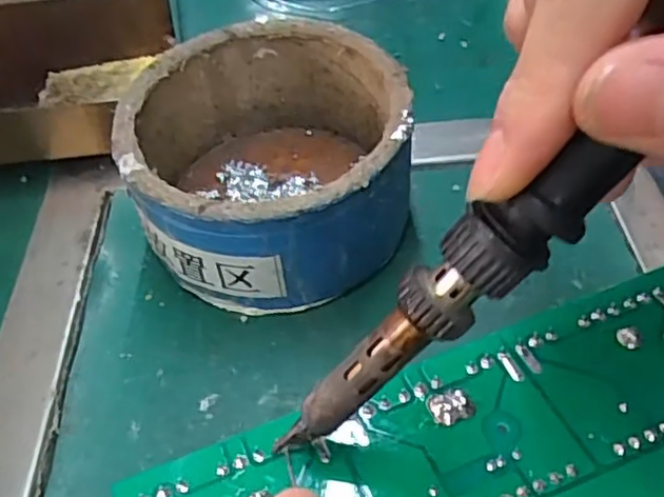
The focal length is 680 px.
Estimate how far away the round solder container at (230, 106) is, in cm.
30.1
